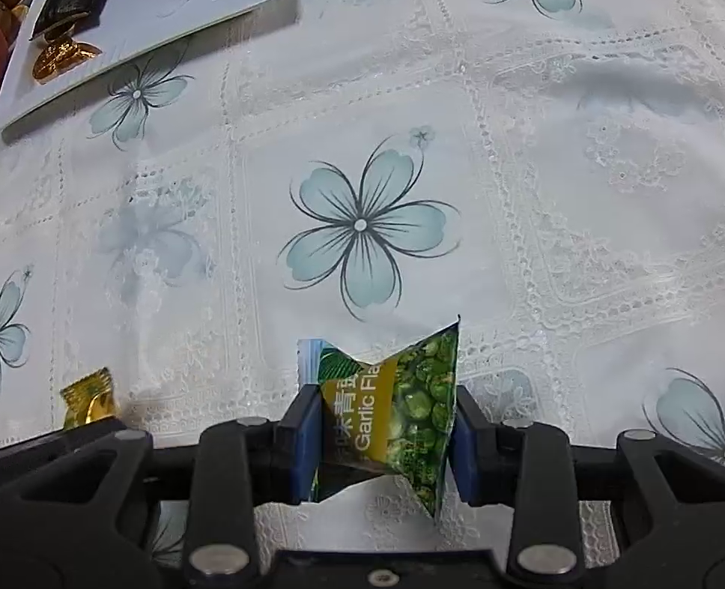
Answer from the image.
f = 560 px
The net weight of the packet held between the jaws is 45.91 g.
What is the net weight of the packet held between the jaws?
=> The packet's net weight is 45.91 g.
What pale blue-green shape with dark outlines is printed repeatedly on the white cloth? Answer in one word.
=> Flower
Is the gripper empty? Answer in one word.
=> No
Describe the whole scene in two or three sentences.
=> A black gripper holds a small green snack packet with pictures of peas and the words "Garlic Fla" visible on it. Below is a white tablecloth with a lace-like pattern and pale blue-green flowers. A small gold wrapper lies at the left, and part of a white flat object with shiny wrapped items on it shows in the top left corner.
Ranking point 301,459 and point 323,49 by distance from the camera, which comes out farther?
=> point 323,49
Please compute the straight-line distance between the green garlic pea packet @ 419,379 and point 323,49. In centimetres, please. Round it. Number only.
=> 22
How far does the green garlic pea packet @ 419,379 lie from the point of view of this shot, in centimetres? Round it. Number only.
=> 13
